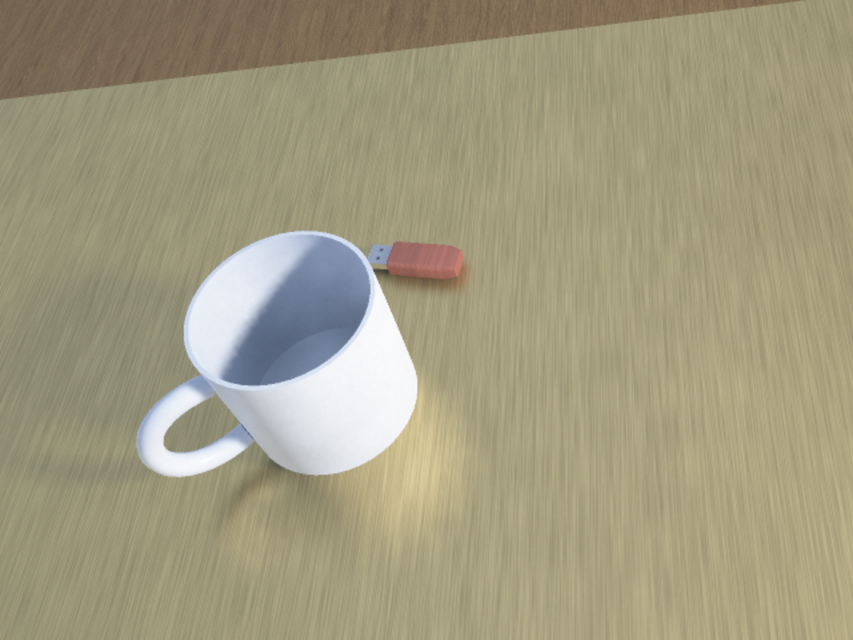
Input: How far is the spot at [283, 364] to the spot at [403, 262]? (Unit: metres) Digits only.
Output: 0.08
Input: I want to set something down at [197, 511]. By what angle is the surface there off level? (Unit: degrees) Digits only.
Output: 0
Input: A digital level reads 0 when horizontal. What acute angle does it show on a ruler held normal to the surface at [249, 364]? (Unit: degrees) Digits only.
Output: 1
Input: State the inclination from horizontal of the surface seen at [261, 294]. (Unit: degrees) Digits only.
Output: 89
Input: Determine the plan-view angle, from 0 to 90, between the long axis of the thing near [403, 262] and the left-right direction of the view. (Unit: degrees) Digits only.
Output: 17
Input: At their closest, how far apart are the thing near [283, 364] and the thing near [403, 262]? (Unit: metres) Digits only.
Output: 0.03
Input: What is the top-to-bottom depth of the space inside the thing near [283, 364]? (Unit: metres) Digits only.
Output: 0.07
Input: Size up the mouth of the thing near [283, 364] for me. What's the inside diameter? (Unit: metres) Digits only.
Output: 0.08
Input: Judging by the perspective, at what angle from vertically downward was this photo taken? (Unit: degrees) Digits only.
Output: 40
